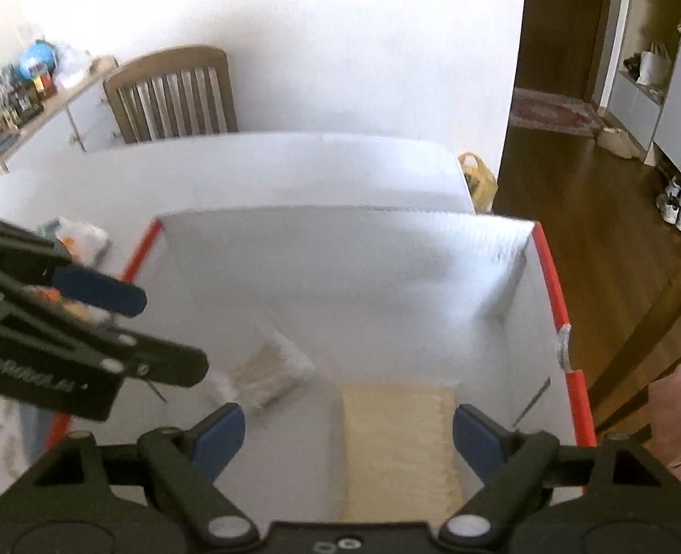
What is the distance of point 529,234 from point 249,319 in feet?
0.73

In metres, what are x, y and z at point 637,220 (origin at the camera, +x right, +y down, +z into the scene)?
(1.322, -0.290, 1.475)

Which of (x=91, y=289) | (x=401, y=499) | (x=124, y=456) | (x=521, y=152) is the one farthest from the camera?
(x=521, y=152)

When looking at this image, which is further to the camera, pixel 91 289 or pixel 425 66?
pixel 425 66

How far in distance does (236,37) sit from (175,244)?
1.01m

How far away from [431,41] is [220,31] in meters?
0.60

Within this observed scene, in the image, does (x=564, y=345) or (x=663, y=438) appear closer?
(x=564, y=345)

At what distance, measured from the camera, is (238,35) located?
3.327ft

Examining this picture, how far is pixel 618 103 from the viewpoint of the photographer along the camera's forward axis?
78.48 inches

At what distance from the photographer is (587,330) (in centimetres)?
113.1

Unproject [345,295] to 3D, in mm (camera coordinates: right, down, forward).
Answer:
(4, 14, 315)

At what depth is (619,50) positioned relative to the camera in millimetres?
1832

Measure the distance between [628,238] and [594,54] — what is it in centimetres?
148.1

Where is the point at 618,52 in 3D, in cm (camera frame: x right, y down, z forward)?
(170.7, -147.2, 183.9)

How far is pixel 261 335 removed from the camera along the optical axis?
12.57 inches

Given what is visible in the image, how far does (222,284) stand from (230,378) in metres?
0.08

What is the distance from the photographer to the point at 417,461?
8.70 inches

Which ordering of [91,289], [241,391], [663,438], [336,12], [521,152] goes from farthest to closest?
[521,152], [336,12], [663,438], [241,391], [91,289]

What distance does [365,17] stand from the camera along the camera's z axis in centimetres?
96.2

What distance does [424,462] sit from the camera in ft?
0.72

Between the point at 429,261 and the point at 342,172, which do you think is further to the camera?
the point at 342,172

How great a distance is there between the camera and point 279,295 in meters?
0.32

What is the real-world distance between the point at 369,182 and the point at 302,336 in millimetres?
217
